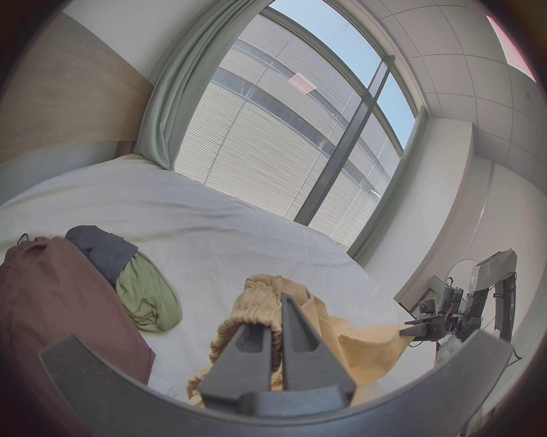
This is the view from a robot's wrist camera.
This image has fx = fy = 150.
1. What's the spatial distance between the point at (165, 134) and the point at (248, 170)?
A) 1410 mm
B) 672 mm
B) 672 mm
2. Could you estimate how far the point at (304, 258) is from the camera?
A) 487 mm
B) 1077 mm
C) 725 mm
C) 725 mm
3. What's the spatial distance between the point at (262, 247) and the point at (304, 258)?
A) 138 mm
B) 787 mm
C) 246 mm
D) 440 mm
C) 246 mm
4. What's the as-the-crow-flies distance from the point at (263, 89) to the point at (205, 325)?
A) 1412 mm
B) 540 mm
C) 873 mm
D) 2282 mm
A) 1412 mm
